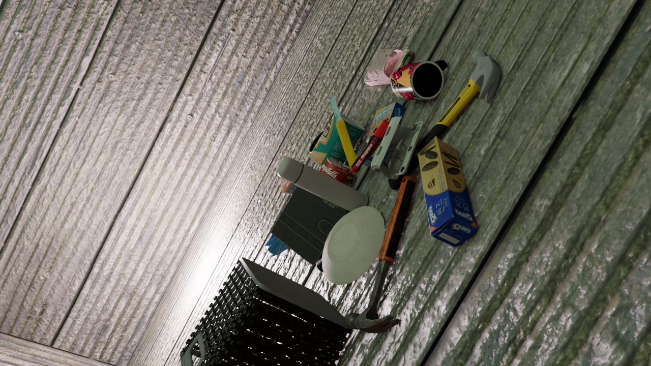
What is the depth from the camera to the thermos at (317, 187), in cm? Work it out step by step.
Opposite edges: (279, 162), (365, 205)
Real size parallel to the image plane ≈ 22.2 cm
Apparent size = sqrt((365 - 279)^2 + (205 - 162)^2) = 96 px
Focal length ≈ 470 px
Depth = focal length * real size / apparent size = 470 * 22.2 / 96 = 108.7 cm
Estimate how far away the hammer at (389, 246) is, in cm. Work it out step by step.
Opposite edges: (414, 176), (352, 328)
Real size parallel to the image plane ≈ 31.2 cm
Apparent size = sqrt((414 - 352)^2 + (328 - 176)^2) = 164 px
Depth = focal length * real size / apparent size = 470 * 31.2 / 164 = 89.4 cm
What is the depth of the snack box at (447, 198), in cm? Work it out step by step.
Opposite edges: (431, 140), (459, 245)
Real size parallel to the image plane ≈ 18.7 cm
Apparent size = sqrt((459 - 431)^2 + (245 - 140)^2) = 109 px
Depth = focal length * real size / apparent size = 470 * 18.7 / 109 = 80.6 cm
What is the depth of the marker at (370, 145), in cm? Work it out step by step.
Opposite edges: (387, 121), (353, 172)
Real size parallel to the image plane ≈ 14.8 cm
Apparent size = sqrt((387 - 353)^2 + (172 - 121)^2) = 61 px
Depth = focal length * real size / apparent size = 470 * 14.8 / 61 = 114.0 cm
